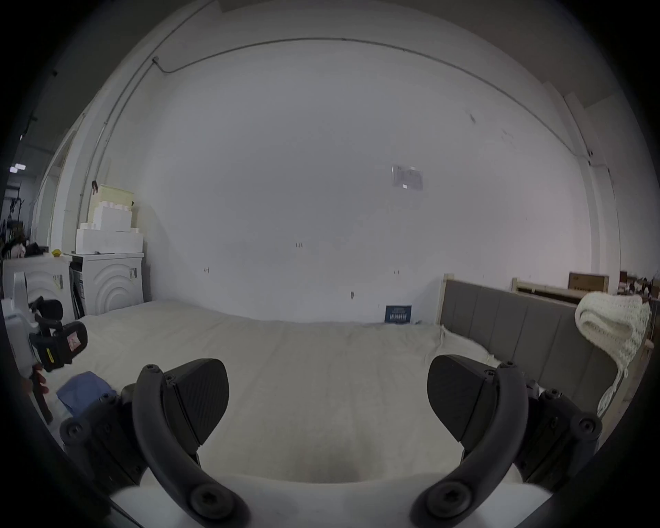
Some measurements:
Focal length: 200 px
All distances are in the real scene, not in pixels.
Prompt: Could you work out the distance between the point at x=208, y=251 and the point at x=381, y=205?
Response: 118.2 centimetres.

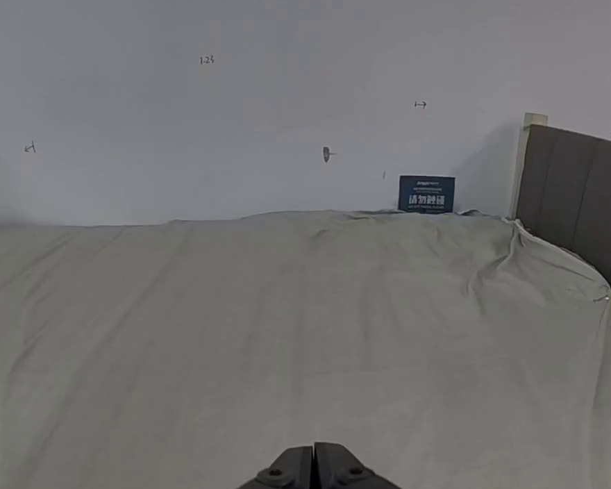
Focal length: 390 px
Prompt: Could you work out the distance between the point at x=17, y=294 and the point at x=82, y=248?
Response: 26.8 centimetres.

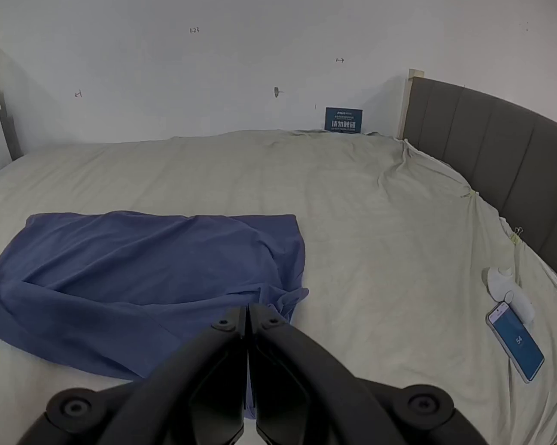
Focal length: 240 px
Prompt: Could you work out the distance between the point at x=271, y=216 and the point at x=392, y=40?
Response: 101.0 centimetres.

